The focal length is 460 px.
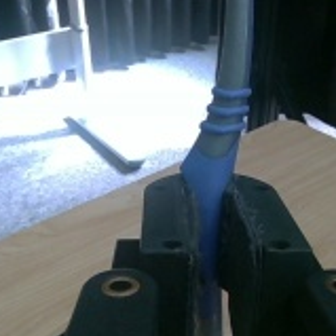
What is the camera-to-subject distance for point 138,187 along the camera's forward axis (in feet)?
1.606

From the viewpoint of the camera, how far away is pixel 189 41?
108.77 inches

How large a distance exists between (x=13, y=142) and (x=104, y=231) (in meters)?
1.493

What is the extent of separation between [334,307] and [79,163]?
65.05 inches

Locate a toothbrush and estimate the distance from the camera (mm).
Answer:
[221,138], 96 mm

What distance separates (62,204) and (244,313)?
1441mm

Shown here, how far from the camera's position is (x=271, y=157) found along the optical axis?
1.772 ft

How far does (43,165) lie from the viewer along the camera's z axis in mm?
1670

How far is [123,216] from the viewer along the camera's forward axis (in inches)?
17.58

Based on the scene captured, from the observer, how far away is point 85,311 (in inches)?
2.54

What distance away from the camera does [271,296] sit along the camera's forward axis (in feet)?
0.253

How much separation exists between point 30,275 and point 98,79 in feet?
6.787

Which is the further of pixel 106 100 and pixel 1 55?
pixel 106 100

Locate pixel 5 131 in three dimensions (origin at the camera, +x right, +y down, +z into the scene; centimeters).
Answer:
(-66.7, -14.5, 188.6)

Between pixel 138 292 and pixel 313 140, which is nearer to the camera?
pixel 138 292

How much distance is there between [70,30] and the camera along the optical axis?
66.29 inches

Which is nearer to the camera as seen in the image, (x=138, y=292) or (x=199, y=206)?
(x=138, y=292)

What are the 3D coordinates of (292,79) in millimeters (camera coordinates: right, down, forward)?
(449, -317, 1686)
